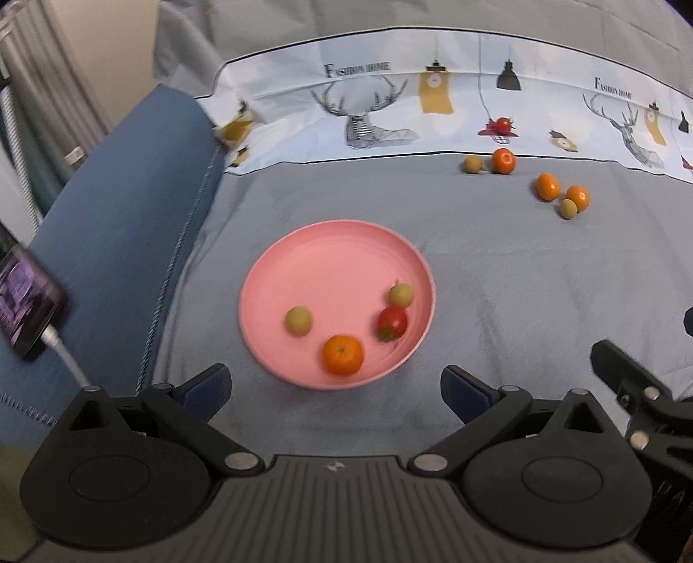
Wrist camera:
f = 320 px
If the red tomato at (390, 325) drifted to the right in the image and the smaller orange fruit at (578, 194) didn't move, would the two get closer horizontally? Yes.
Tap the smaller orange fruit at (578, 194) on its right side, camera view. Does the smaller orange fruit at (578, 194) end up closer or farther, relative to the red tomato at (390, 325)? Closer.
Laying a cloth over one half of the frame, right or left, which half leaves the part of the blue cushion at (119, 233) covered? Left.
